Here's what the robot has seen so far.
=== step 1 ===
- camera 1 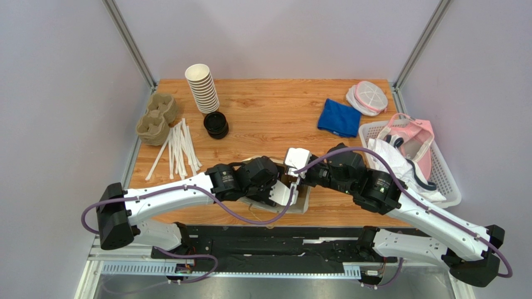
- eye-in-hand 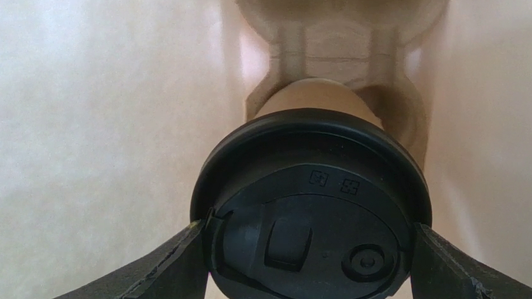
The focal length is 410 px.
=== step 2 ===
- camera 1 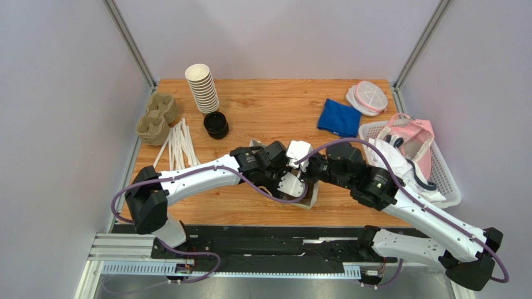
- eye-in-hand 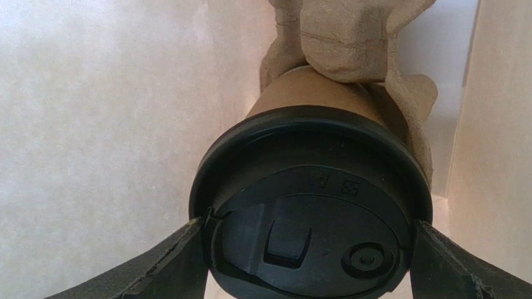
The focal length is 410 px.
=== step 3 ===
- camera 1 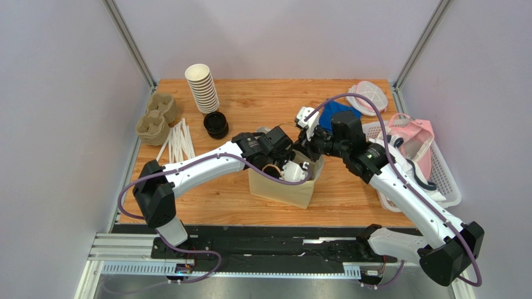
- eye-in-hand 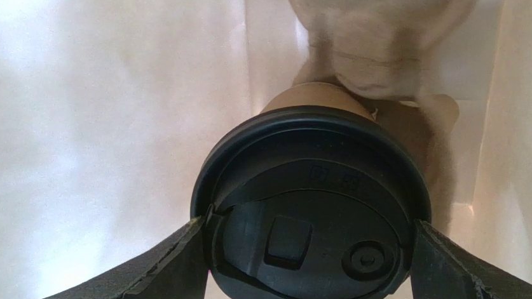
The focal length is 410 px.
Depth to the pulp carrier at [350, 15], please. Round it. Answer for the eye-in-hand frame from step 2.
18cm from the camera.

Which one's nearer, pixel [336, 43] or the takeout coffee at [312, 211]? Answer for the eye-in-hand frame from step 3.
The takeout coffee at [312, 211] is nearer the lens.

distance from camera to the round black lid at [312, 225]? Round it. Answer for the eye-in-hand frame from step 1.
I'd say 13cm.

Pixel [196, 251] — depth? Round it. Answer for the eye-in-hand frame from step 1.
12cm or so.

